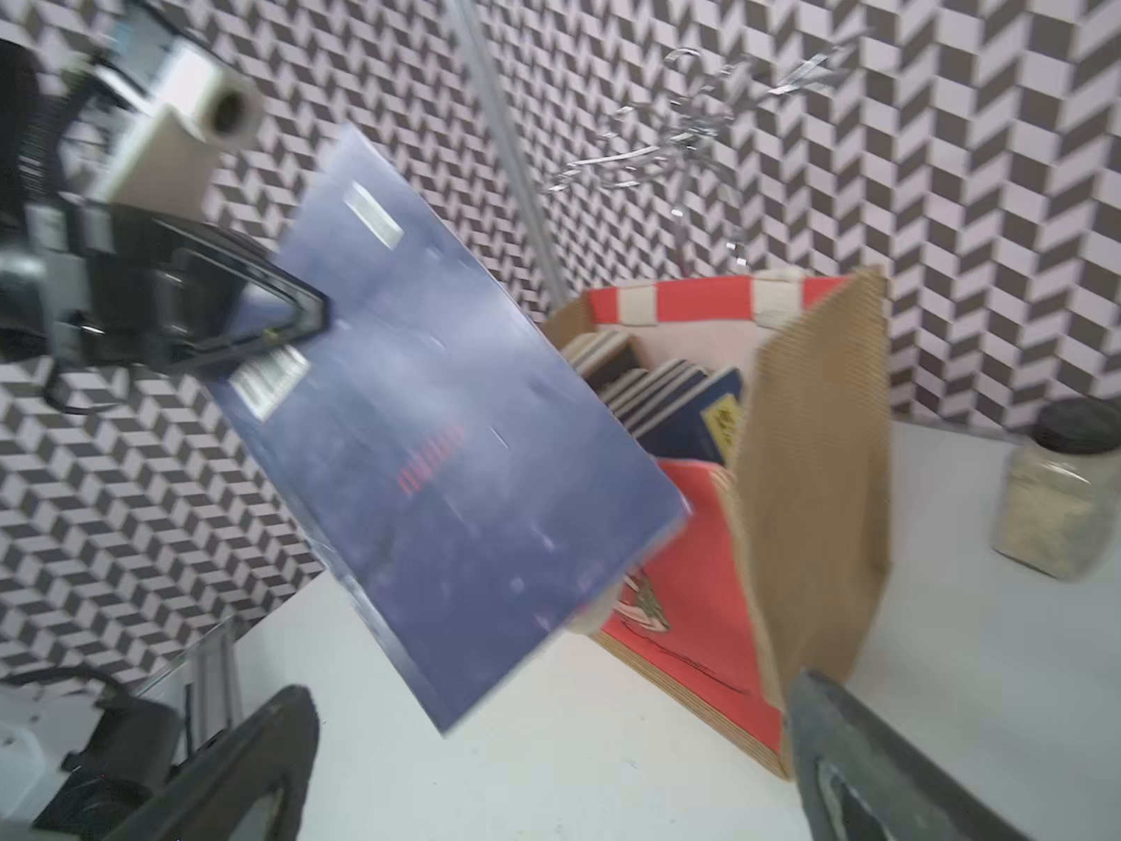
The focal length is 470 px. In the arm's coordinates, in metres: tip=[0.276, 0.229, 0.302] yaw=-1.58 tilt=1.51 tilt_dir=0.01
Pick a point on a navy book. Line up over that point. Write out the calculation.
Navy book: at (479, 500)
Spot straight below the gripper: below the picture
Offset right in the picture ≈ -0.024 m
Offset up in the picture ≈ 0.107 m
Picture right, in the arm's axes = (cos(yaw), sin(yaw)) = (cos(-1.58), sin(-1.58)) = (-0.009, -1.000)
Picture up, in the arm's axes = (-sin(yaw), cos(yaw)) = (1.000, -0.009)
Move = offset right × picture right + offset up × picture up = -0.024 × (-0.009, -1.000) + 0.107 × (1.000, -0.009) = (0.107, 0.023) m
Target = tip + move = (0.276, 0.229) + (0.107, 0.023) = (0.383, 0.252) m
Distance to move = √(0.107² + 0.023²) = 0.109 m
Lined up before the move (within 0.02 m)? 0.109 ≥ 0.02, so no
